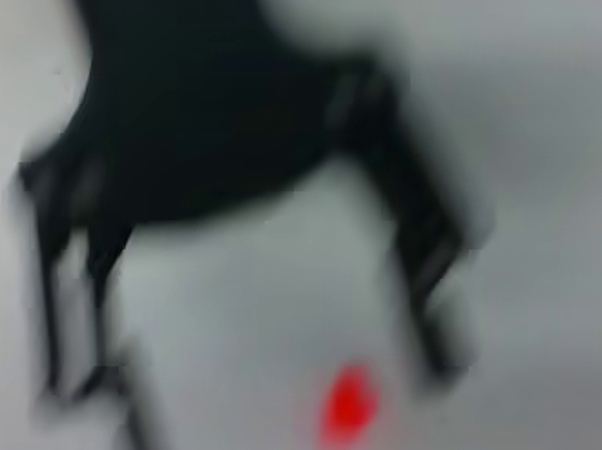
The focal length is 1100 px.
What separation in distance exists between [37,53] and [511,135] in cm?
17.9

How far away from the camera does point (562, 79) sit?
1.309ft

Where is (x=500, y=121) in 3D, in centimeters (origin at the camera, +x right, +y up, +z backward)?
(7.1, 3.7, -39.3)

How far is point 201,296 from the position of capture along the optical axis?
0.370 m

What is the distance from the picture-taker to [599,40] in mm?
405

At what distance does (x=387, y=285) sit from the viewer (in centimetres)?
36.8

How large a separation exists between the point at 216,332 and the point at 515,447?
0.331 feet

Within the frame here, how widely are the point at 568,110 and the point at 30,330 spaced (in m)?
0.201

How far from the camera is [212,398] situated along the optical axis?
13.95 inches

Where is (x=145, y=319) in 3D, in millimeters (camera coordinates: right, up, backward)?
(-51, -31, -367)

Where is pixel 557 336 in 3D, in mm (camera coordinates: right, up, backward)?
(82, -36, -358)

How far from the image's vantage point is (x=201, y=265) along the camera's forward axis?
0.375 m

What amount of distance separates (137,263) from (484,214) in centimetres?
11.9

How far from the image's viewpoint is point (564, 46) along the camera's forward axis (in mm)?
405

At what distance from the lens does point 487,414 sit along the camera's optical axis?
13.72 inches

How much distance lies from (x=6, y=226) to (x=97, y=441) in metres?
0.085

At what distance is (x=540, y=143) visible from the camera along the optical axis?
38.8 centimetres

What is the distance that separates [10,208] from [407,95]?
0.482 ft
